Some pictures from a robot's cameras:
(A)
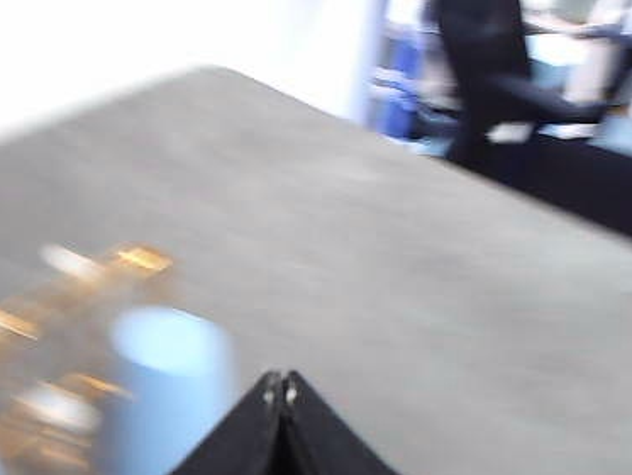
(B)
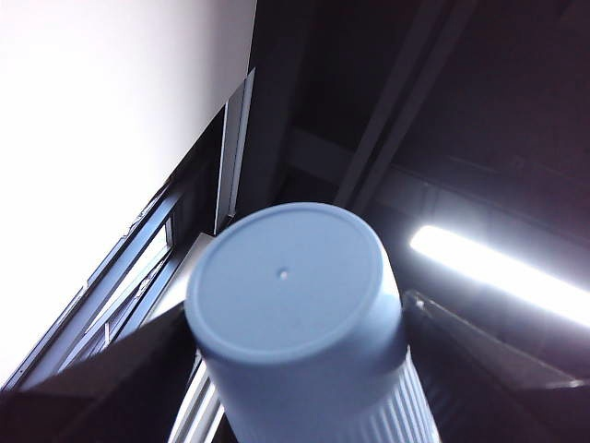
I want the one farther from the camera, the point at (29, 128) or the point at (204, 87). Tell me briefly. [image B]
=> Looks like the point at (204, 87).
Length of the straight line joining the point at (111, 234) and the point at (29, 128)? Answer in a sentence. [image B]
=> The distance is about 57 cm.
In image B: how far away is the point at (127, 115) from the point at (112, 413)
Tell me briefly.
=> approx 123 cm
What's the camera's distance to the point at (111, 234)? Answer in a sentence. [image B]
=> It's roughly 138 cm from the lens.
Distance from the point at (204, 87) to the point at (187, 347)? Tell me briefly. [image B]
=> Straight line: 160 cm.
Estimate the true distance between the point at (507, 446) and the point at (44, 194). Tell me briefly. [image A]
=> ~53 cm
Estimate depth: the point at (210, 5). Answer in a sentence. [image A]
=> It's 114 cm away.
